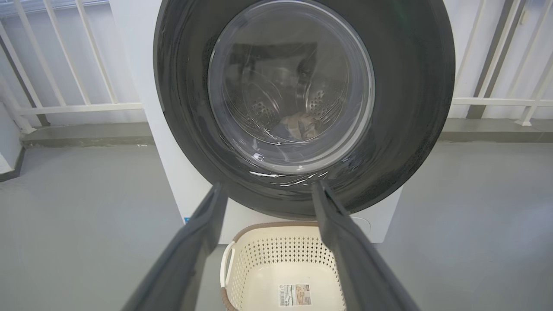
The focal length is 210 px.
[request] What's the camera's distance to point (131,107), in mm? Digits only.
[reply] 1057
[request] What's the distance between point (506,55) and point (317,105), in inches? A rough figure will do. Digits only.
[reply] 56
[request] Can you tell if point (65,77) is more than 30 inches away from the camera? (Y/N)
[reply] Y
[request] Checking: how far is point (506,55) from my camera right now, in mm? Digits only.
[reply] 1072
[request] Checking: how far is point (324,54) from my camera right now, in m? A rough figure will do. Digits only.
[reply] 0.37
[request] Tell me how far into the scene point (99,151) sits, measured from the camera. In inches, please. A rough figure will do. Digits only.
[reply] 44
